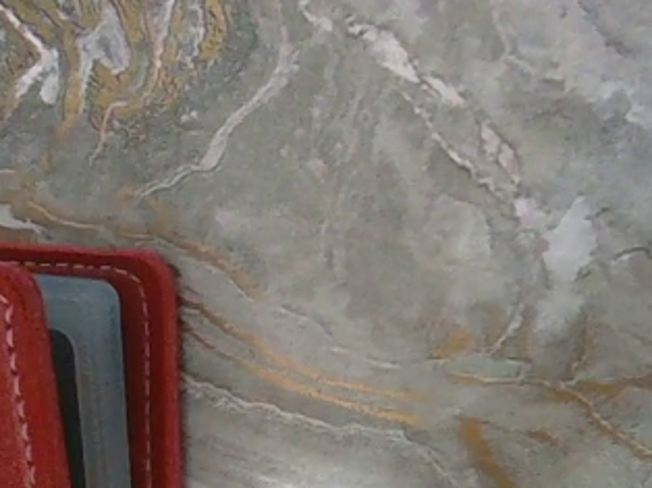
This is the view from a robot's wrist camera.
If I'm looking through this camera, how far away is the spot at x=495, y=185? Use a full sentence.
The estimated depth of the spot at x=495, y=185 from the camera is 10.0 cm.
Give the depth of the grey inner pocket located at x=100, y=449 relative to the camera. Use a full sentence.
From the look of it, the grey inner pocket located at x=100, y=449 is 11.0 cm from the camera.
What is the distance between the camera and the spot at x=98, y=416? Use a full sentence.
The z-distance from the camera to the spot at x=98, y=416 is 10.9 cm.
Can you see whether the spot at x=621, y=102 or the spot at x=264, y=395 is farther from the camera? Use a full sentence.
Of the spot at x=621, y=102 and the spot at x=264, y=395, the one farther from the camera is the spot at x=264, y=395.
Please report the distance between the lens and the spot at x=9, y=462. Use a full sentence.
The distance from the camera to the spot at x=9, y=462 comes out to 10.2 cm.
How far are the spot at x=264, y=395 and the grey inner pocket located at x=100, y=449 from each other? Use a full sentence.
Going straight from the spot at x=264, y=395 to the grey inner pocket located at x=100, y=449 covers 2.4 cm.
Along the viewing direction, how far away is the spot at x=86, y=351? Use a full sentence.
In camera coordinates, the spot at x=86, y=351 has a depth of 10.8 cm.
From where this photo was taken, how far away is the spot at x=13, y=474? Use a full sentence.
Looking through the camera, the spot at x=13, y=474 is about 10.3 cm away.
